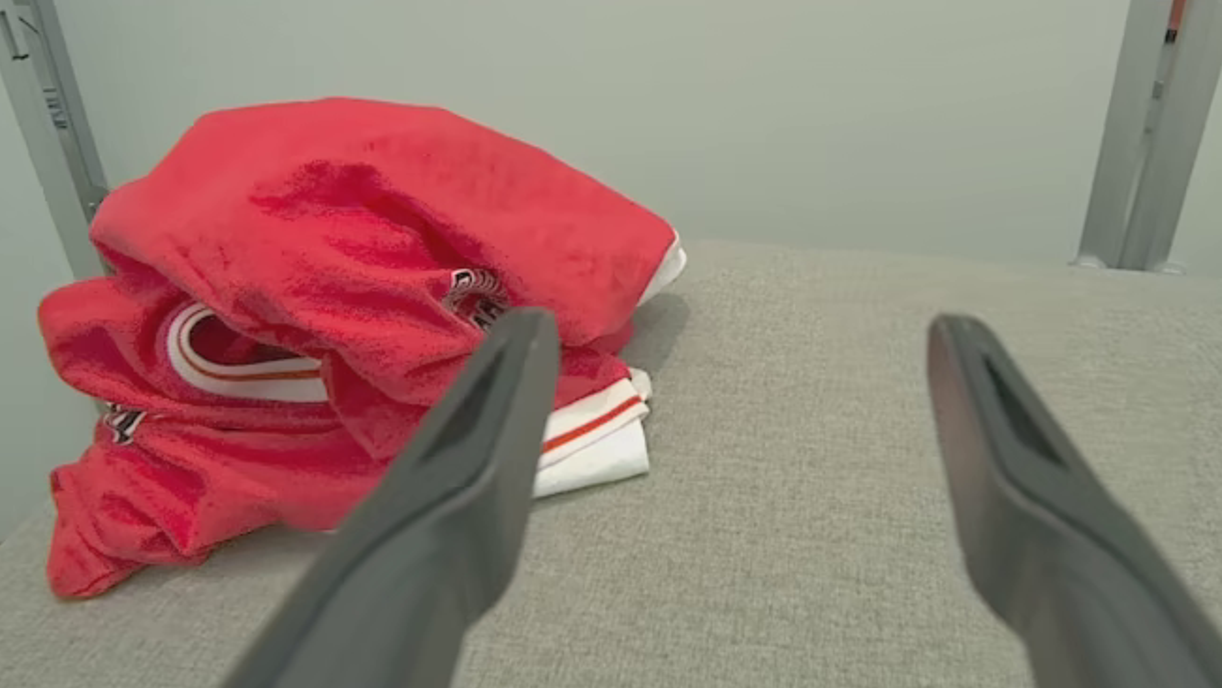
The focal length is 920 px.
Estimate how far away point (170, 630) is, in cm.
28.6
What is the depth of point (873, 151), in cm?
78.1
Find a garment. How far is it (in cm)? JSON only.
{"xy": [331, 305], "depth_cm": 26.8}
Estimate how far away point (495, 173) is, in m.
0.34
